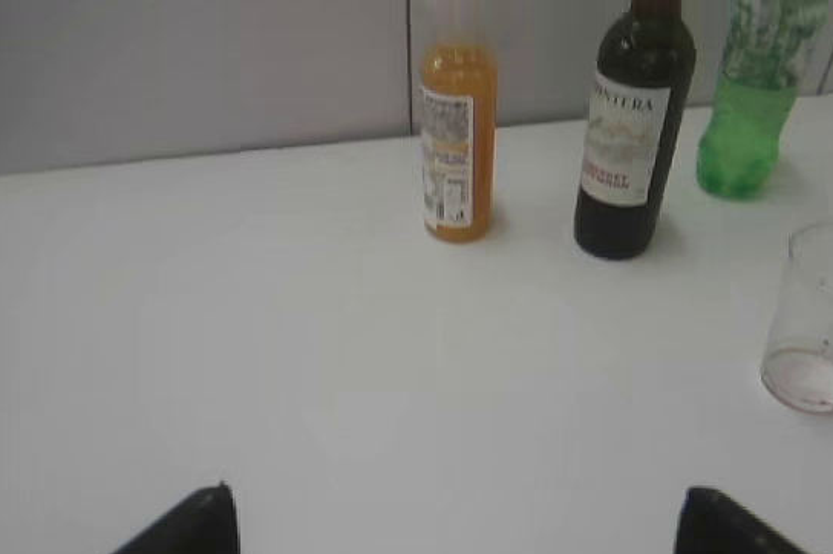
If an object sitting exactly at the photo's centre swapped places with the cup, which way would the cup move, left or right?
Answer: left
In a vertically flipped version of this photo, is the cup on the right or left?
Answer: right
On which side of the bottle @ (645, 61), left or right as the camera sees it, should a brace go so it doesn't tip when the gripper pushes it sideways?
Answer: right
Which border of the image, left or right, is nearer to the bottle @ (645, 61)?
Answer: right
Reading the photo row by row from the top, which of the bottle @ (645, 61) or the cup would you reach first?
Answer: the bottle
